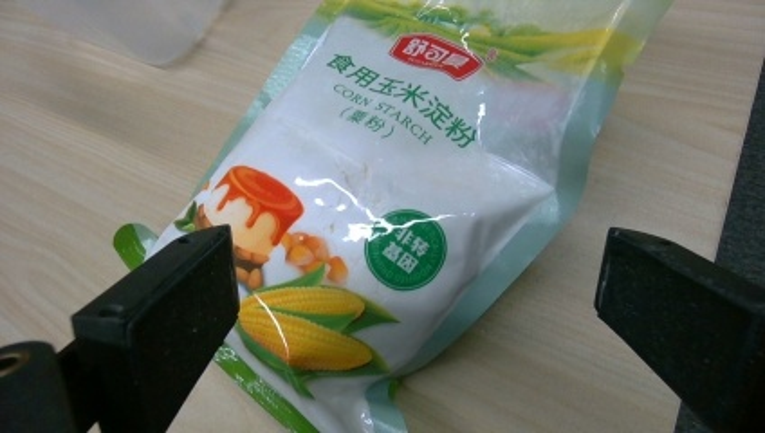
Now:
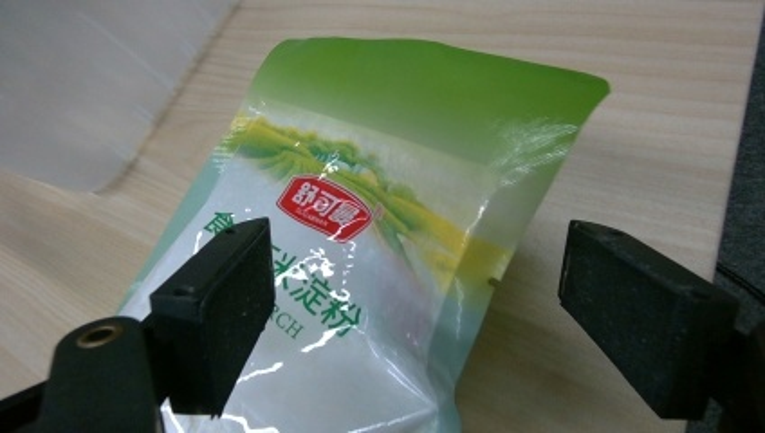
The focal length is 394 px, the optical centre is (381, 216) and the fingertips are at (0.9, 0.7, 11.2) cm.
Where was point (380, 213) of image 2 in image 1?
[493, 56]
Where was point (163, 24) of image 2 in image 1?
out of view
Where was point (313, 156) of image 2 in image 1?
[418, 19]
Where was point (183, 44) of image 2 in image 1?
out of view
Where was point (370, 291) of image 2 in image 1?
[486, 115]
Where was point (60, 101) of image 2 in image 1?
out of view
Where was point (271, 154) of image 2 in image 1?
[375, 18]
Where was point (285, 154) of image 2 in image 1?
[389, 19]
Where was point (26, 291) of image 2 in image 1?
[93, 153]
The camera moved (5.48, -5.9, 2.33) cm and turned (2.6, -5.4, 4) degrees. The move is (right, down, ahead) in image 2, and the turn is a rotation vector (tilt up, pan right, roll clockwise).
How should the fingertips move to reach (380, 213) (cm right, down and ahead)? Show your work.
Match in image 1: (493, 56)
Lens distortion: small
With the camera's turn undone = (493, 56) rotated by (-2.6, 5.4, -4) degrees = (521, 63)
Disparity in y = 63 - 213 = -150 px
Pixels from centre = 63 - 216 = -153 px
Depth = (focal length × move down - pixels from centre × move ahead) / disparity = (394 × (-5.9) - (-153) × 2.33) / (-150) = (-2324.6 - (-356.49)) / (-150) = -1968.11 / (-150) = 13.1 cm
Right of the camera = (x - centre x) × depth / focal length = (380 - 381) × 13.1 / 394 = 0.0 cm
Down from the camera = (y - centre y) × depth / focal length = (213 - 216) × 13.1 / 394 = -0.1 cm
Offset = (right, down, depth) - fingertips = (0.0, -0.1, 13.1) - (0.9, 0.7, 11.2) = (-0.9, -0.8, 1.9) cm
Would the fingertips close on that exact spot? no
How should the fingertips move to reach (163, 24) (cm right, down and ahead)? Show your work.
Match in image 1: out of view, so can't triangulate
Depth ≈ 22.5 cm
Right of the camera ≈ -12.6 cm
Down from the camera ≈ -11.1 cm
Offset = (right, down, depth) - fingertips = (-12.6, -11.1, 22.5) - (0.9, 0.7, 11.2) = (-13.5, -11.8, 11.3) cm
Would the fingertips close on that exact spot? no
